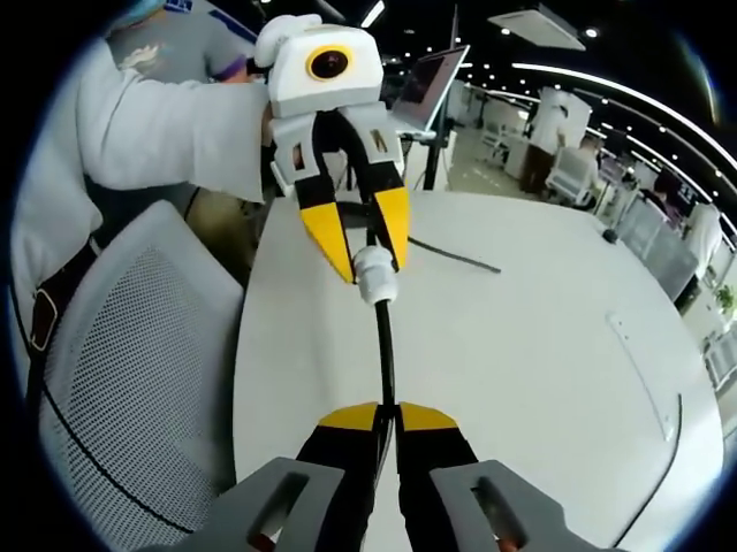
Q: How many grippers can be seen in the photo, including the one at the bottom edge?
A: There are two grippers.
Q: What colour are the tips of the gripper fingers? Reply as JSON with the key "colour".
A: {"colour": "yellow"}
Q: need distance the gland at (375, 274) to the spot at pixel (500, 105)
A: approx. 5.670 m
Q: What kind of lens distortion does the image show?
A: Wide-angle fisheye distortion with dark corners
